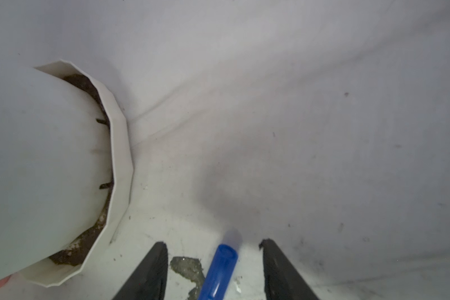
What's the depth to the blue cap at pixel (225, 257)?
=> 4.2in
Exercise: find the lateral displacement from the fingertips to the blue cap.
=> right: 0.3in
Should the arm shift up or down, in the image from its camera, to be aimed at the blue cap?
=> down
